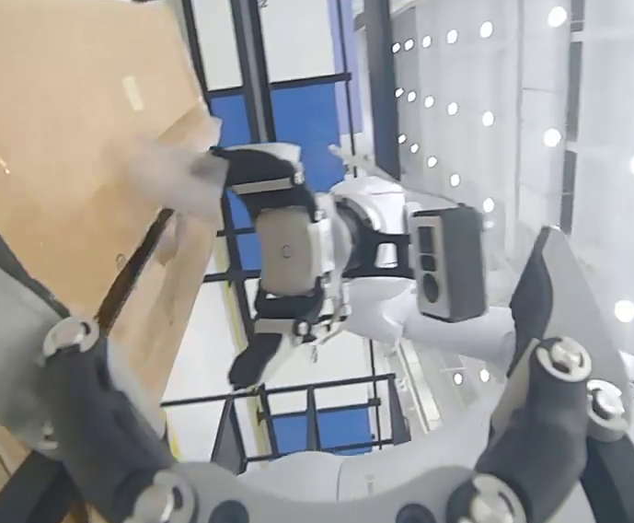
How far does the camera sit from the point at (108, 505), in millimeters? That's 65 millimeters.
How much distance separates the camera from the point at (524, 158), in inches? Close to 199 inches.
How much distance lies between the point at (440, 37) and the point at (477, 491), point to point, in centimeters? Best guess: 666 centimeters.
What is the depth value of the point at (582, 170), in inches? 177 inches from the camera.
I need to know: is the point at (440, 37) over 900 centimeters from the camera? No.
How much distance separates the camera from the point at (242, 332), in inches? Depth: 140 inches.
